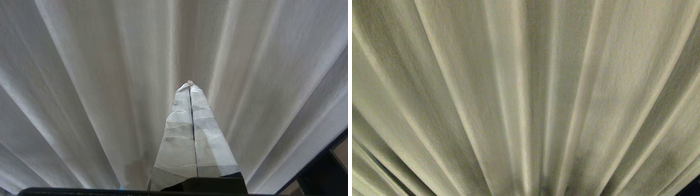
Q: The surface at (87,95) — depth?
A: I'd estimate 0.384 meters.
